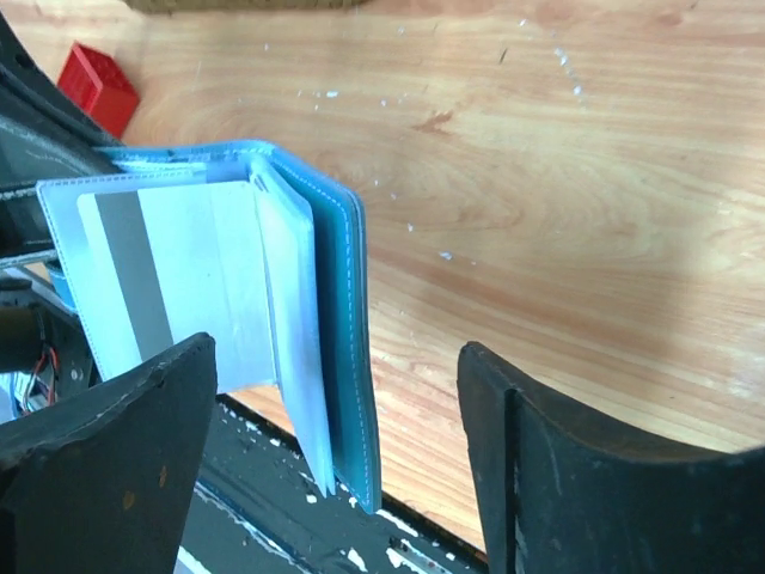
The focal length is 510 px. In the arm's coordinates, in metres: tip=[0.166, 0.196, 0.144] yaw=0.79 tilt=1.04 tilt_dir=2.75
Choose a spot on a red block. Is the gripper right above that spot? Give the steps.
Red block: at (95, 84)
Spot straight below the gripper: (335, 346)
Gap right in the picture ≈ -0.298 m
Gap up in the picture ≈ 0.188 m
Picture right, in the arm's axes = (cos(yaw), sin(yaw)) = (cos(0.79), sin(0.79)) = (0.704, 0.710)
Picture up, in the arm's axes = (-sin(yaw), cos(yaw)) = (-0.710, 0.704)
Move = gap right * picture right + gap up * picture up = -0.298 * (0.704, 0.710) + 0.188 * (-0.710, 0.704) = (-0.343, -0.079) m
Target = tip + move = (0.166, 0.196) + (-0.343, -0.079) = (-0.177, 0.117) m
Distance to move = sqrt((-0.343)^2 + (-0.079)^2) = 0.352 m
Lined up (within 0.02 m)? 0.352 >= 0.02, so no
